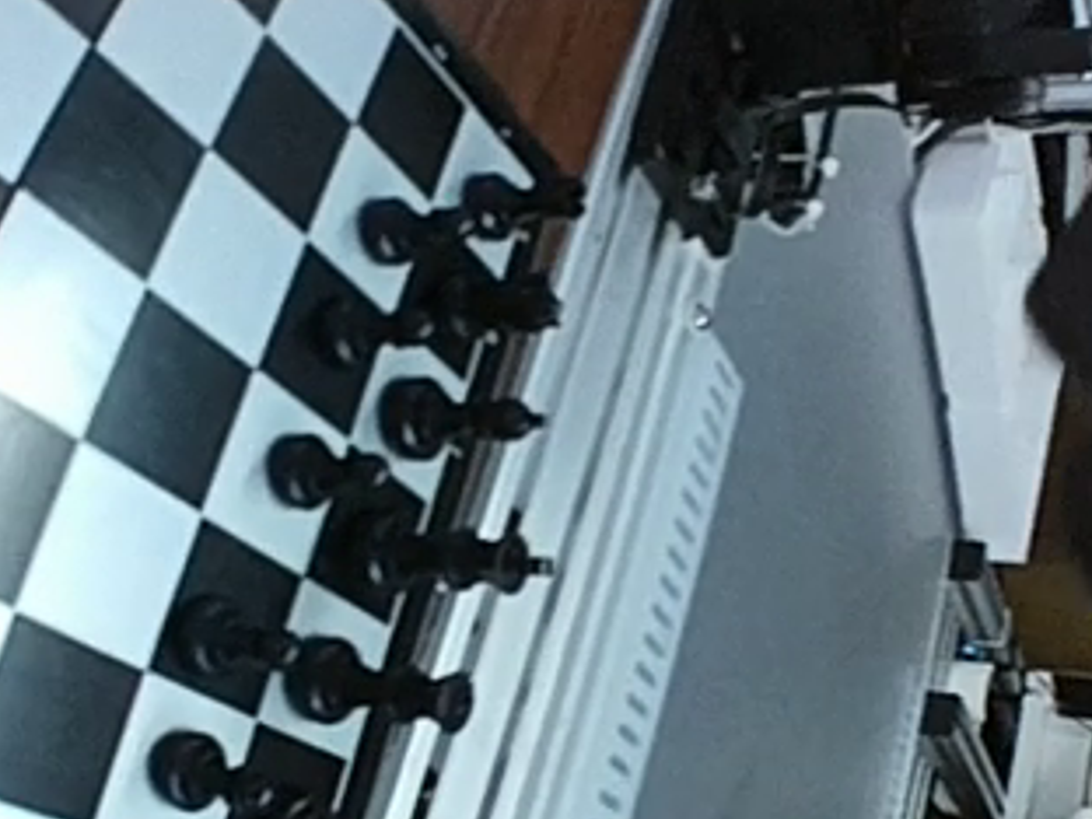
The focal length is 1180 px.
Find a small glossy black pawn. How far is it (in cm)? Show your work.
Location: (190, 771)
Edges: (155, 742), (244, 811)
Span in the image = √((244 − 155)² + (811 − 742)²) = 113 px
True span ≈ 2.2 cm
Distance from the camera = focal length × true span / span in the image = 1180 × 2.2 / 113 = 23.0 cm
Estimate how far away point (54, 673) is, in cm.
19.4
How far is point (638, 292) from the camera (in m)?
0.39
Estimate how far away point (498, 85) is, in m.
0.29
